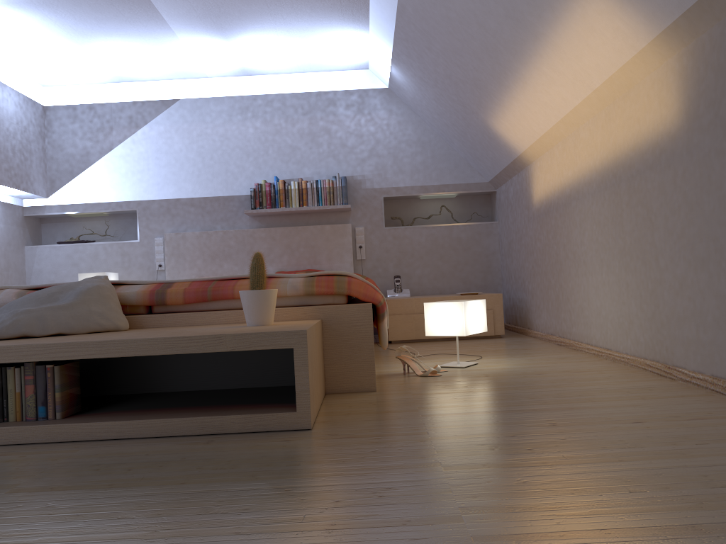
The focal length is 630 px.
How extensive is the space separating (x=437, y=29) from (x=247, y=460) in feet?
10.0

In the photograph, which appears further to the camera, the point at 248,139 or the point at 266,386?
the point at 248,139

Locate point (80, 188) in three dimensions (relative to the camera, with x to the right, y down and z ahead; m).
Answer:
(-2.53, -0.75, 5.63)

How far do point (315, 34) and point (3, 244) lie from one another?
10.3 feet

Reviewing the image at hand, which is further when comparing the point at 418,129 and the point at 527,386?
the point at 418,129

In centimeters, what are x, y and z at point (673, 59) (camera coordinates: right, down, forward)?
(117, -81, 238)

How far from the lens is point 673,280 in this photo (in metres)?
2.46

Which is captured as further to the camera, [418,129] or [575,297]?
[418,129]

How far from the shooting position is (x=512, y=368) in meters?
3.01

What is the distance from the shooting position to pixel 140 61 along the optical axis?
518 cm

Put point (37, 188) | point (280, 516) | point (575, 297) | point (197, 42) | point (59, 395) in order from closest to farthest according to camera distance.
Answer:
point (280, 516) < point (59, 395) < point (575, 297) < point (197, 42) < point (37, 188)

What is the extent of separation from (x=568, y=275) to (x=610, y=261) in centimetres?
65

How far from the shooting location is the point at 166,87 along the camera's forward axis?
565 centimetres

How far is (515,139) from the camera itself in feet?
14.1

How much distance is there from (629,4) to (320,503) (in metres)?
2.11

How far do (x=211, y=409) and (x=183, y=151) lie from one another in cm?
406

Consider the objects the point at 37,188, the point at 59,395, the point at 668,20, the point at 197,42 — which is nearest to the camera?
the point at 59,395

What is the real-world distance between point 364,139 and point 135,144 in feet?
6.72

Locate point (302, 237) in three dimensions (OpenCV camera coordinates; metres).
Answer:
(-0.53, -0.30, 5.51)

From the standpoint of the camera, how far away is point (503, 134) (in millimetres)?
4400

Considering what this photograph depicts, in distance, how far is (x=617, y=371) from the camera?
2.75 meters

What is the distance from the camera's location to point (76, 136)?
18.5 feet

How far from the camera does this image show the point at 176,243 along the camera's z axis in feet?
18.1
